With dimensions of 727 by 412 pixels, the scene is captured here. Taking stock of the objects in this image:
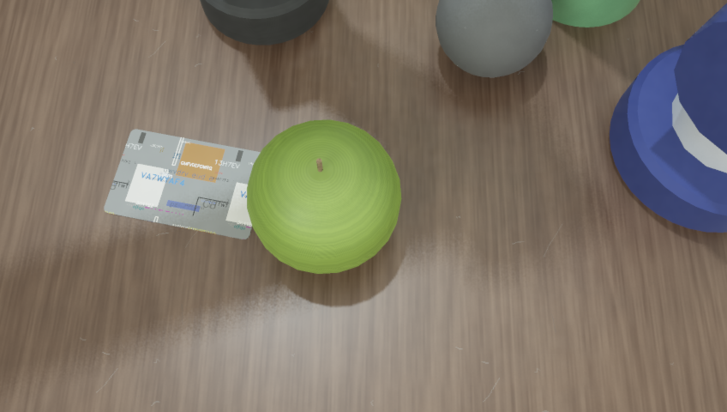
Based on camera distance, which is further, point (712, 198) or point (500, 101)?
point (500, 101)

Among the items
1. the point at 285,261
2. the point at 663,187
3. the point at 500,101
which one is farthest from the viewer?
the point at 500,101

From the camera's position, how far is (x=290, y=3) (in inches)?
14.70

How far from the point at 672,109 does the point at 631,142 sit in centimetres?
2.9

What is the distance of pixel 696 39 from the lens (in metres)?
0.271

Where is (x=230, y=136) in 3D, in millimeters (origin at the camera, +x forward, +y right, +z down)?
(382, -80, -42)

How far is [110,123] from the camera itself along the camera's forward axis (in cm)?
38.4

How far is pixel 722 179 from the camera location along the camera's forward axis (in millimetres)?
337

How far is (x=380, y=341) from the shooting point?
342 millimetres

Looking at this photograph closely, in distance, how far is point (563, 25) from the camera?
409 mm

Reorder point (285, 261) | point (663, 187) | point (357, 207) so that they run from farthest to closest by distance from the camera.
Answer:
point (663, 187) > point (285, 261) > point (357, 207)

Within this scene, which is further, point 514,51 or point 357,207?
point 514,51

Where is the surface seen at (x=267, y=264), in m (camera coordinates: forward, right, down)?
(0.356, -0.054, 0.033)

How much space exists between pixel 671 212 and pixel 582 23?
134mm

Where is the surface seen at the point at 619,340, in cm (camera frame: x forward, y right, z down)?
(34.3, 13.8, 7.2)

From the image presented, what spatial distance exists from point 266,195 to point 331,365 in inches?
3.97

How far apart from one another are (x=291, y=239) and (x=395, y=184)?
0.059 metres

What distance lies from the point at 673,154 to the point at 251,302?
24.1cm

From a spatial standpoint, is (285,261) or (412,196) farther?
(412,196)

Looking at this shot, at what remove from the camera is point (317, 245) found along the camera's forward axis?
0.298 meters

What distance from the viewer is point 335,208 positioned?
0.293m

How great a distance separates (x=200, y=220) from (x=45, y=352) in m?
0.106

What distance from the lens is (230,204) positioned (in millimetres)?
367
